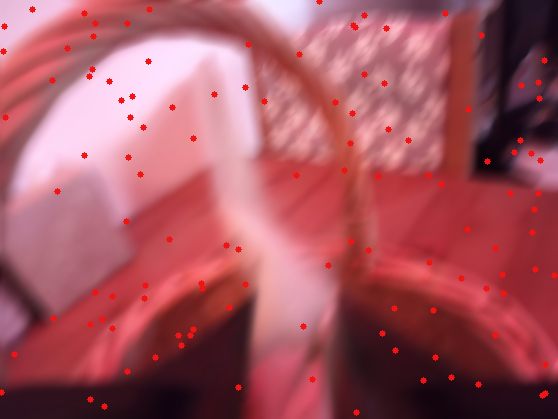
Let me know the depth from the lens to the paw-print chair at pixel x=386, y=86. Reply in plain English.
Approximately 494 mm.
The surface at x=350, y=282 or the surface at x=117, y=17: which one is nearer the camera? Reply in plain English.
It looks like the surface at x=117, y=17 is nearer.
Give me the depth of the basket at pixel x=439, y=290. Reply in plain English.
The depth is 181 mm.
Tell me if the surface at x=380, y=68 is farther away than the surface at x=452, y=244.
Yes.
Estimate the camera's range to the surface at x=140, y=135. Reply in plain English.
Roughly 577 mm.
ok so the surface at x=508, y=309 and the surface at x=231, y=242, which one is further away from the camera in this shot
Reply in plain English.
The surface at x=231, y=242 lies farther out.
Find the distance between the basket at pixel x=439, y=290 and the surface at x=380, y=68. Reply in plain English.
Roughly 374 mm.
